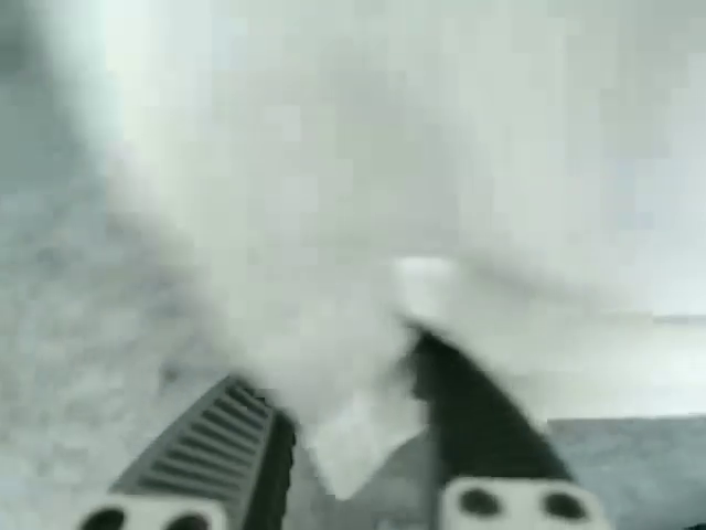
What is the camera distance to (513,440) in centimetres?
9.0

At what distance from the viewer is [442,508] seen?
0.07 metres

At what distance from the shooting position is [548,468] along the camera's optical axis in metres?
0.08

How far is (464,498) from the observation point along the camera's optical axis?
75 mm

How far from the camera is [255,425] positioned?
96mm

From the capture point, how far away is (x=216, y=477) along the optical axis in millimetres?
83

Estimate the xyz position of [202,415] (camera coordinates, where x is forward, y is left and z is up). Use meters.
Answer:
(0.098, 0.027, -0.030)

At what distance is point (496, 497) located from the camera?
7.4 cm

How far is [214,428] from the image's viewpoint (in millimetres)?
94

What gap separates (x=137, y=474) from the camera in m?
0.08
